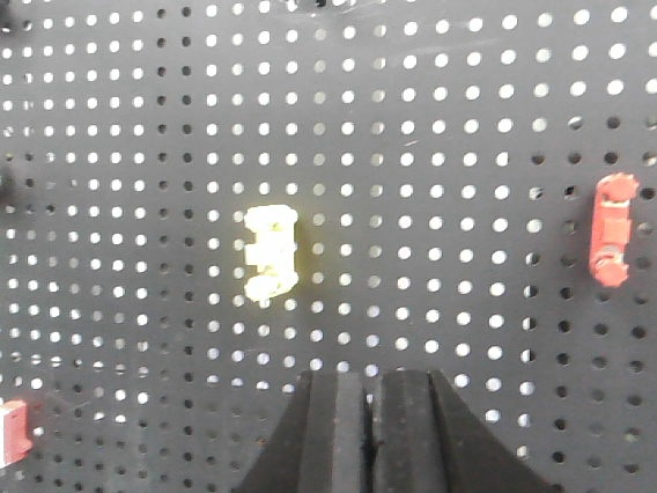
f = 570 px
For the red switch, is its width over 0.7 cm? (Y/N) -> Y.
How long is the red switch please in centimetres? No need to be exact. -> 5 cm.
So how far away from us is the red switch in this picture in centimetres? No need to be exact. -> 25 cm.
